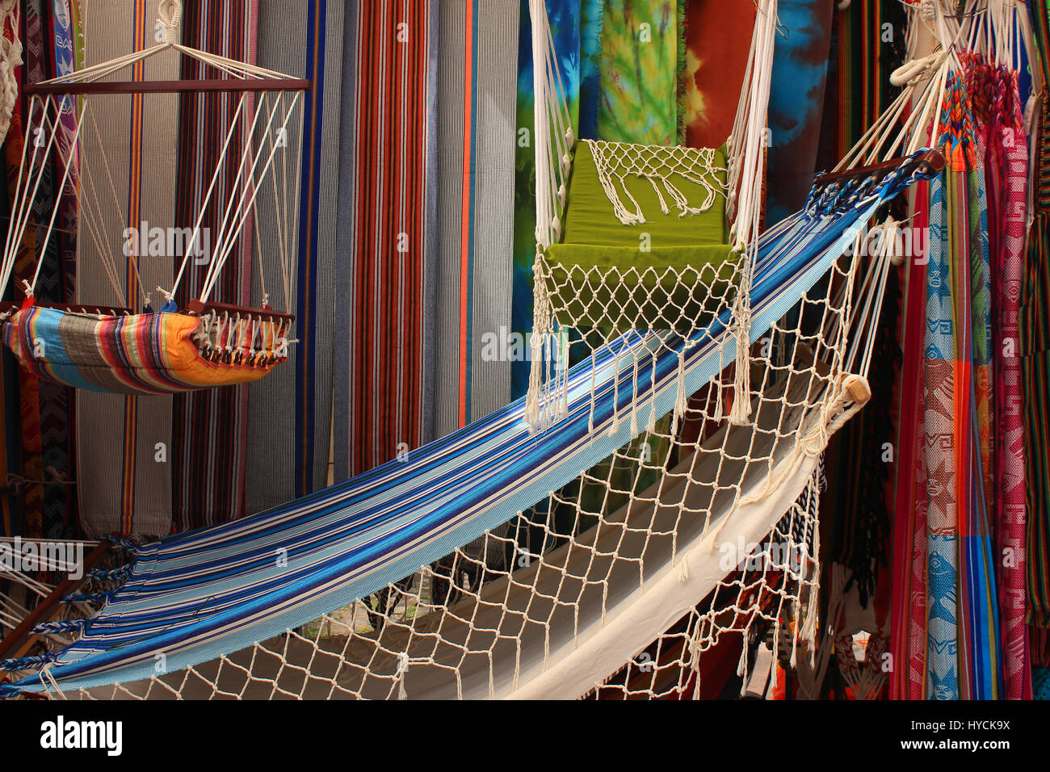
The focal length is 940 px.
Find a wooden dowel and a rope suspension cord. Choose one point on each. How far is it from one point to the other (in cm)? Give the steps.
Wooden dowel: at (174, 86), depth ≈ 250.8 cm
Rope suspension cord: at (242, 203), depth ≈ 294.6 cm
Gap across the image ≈ 23.4 cm
Depth gap = 294.6 − 250.8 = 43.8 cm
Distance = √(gap across the image² + depth gap²) = √(23.4² + 43.8²) = 49.7 cm
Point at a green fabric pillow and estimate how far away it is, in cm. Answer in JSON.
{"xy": [640, 288], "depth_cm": 230.0}
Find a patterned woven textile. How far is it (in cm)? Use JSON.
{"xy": [1004, 346], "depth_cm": 254.6}
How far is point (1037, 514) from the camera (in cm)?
251.4
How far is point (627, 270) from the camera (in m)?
2.298
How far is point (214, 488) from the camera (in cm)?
299.0
